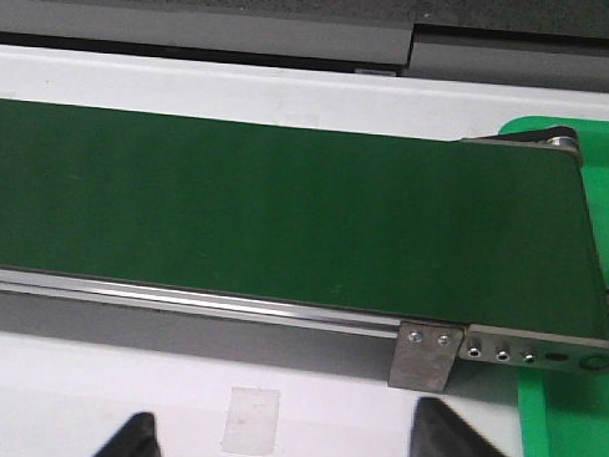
Question: From the middle of the image, which direction, left or right, should a sideways sweep go so that it reaches the border having never met the green tray at 602,436?
Answer: Left

Question: In a 180-degree rotated copy of this photo, is the gripper to the left of the metal bracket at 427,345?
Answer: No

Question: As the camera sees it, are both 'the gripper isn't right of the metal bracket' and 'the metal bracket isn't left of the gripper' true?
Answer: Yes

